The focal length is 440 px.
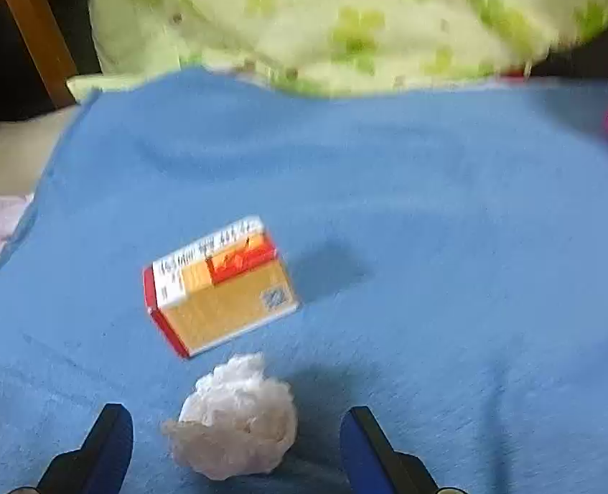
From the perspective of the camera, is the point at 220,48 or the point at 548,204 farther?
the point at 220,48

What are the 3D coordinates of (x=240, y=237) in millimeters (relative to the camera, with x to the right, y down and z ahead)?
(-38, -6, 265)

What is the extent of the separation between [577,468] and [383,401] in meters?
0.10

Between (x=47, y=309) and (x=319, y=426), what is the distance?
0.27 meters

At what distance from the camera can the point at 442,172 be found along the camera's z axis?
1.181ft

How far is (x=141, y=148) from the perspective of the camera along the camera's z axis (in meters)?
0.50

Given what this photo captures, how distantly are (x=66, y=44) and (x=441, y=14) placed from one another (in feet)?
2.47

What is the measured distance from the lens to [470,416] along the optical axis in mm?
186

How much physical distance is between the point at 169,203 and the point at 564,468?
15.89 inches

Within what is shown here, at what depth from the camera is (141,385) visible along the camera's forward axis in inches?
9.74

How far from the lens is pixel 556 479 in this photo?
0.15 meters

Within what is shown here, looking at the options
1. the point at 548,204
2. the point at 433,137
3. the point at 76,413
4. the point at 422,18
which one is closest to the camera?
the point at 76,413

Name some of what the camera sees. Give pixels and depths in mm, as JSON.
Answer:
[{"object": "crumpled white tissue ball", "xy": [236, 418], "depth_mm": 174}, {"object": "blue blanket", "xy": [476, 255], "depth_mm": 272}]

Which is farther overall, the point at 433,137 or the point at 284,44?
the point at 284,44

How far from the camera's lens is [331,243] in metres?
0.32

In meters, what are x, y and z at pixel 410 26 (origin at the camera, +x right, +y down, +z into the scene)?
(0.186, -0.365, 0.654)

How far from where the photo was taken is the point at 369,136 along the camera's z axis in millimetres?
444

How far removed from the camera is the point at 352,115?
1.650ft
